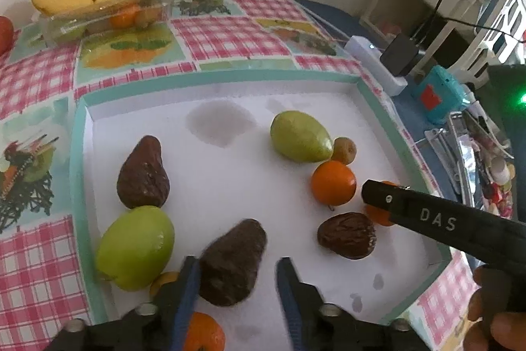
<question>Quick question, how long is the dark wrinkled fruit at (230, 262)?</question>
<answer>I'd put the dark wrinkled fruit at (230, 262) at 0.051 m.</answer>
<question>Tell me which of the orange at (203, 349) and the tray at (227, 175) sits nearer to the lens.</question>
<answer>The orange, it seems.</answer>
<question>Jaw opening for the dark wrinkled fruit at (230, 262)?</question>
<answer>Approximately 0.030 m.</answer>
